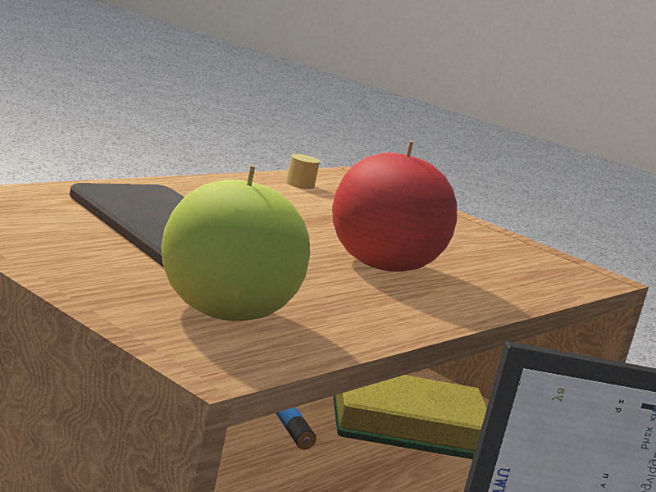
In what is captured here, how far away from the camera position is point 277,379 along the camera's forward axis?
1.692 feet

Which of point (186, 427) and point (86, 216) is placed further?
point (86, 216)

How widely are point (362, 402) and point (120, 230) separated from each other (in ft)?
0.71

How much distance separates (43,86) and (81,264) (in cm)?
259.6

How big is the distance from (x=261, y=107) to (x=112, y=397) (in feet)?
9.83

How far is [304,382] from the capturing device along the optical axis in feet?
1.72

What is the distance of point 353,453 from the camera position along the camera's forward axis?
29.66 inches

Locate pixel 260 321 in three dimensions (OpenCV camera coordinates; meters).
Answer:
(-0.035, 0.040, 0.581)

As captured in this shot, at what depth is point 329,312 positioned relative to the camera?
0.62m

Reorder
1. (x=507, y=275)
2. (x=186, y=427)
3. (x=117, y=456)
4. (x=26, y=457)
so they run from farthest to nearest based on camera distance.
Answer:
(x=507, y=275) → (x=26, y=457) → (x=117, y=456) → (x=186, y=427)

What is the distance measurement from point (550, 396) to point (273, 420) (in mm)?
307

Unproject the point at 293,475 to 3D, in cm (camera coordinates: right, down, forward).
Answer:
(-2.2, 14.6, 70.7)

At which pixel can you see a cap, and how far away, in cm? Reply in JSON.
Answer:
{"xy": [302, 171], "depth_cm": 86.8}

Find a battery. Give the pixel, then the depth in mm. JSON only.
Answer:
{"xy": [298, 428], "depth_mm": 743}

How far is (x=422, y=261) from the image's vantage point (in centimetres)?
69.3

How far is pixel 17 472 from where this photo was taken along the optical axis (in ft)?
1.89

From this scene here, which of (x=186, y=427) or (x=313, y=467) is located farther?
(x=313, y=467)

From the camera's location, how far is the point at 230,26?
4795 millimetres

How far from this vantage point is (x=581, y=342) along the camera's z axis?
0.83 m
